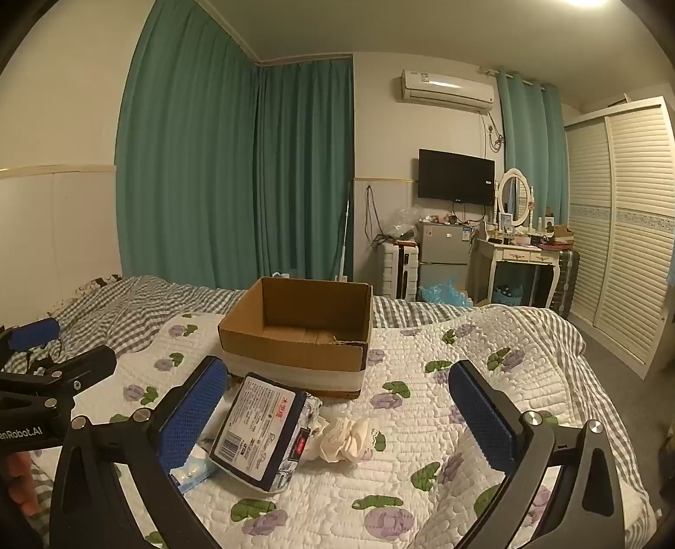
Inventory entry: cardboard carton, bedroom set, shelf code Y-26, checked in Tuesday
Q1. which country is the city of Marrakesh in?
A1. Morocco

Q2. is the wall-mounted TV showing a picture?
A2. No, its screen is dark.

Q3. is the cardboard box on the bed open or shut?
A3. open

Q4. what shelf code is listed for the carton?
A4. The carton's shelf code is Y-26.

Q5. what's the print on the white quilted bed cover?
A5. purple flowers with green leaves

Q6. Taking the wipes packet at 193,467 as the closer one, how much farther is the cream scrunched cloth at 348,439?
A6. That's about 6.3 cm.

